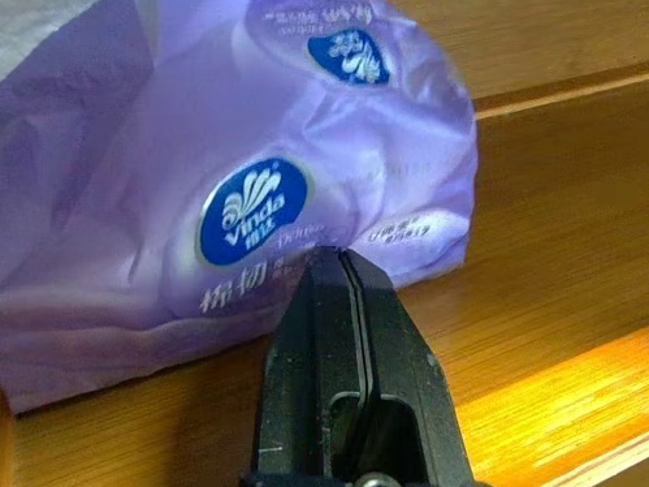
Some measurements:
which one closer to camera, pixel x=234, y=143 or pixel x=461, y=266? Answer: pixel x=234, y=143
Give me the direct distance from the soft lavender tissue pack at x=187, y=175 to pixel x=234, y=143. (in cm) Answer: 1.1
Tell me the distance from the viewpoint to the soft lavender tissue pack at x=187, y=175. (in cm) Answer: 9.5
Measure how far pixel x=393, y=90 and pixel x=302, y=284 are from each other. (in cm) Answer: 4.6
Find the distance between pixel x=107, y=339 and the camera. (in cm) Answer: 9.6
